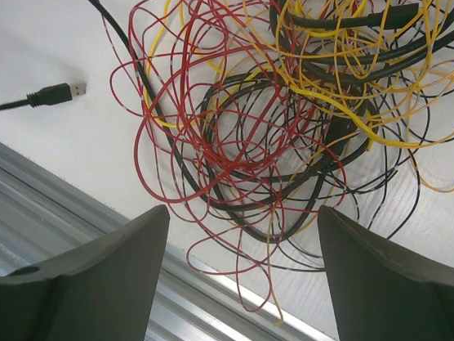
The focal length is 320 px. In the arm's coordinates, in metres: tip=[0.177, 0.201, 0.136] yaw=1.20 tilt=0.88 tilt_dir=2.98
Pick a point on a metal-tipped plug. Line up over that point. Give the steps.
Metal-tipped plug: pixel (56, 93)
Spot straight below the gripper: (278, 195)
Offset right in the picture: about -0.205 m
Offset up in the picture: about 0.094 m
Picture right, in the arm's axes = (cos(yaw), sin(yaw)) = (cos(1.20), sin(1.20)) = (0.362, 0.932)
Picture up, in the arm's axes = (-sin(yaw), cos(yaw)) = (-0.932, 0.362)
Move = offset right * picture right + offset up * picture up = -0.205 * (0.362, 0.932) + 0.094 * (-0.932, 0.362) = (-0.162, -0.157) m
Goal = tip + move = (0.177, 0.201) + (-0.162, -0.157) = (0.015, 0.044) m
Length of the move = sqrt((-0.162)^2 + (-0.157)^2) = 0.226 m
Lined up before moving (within 0.02 m)? 0.226 >= 0.02, so no
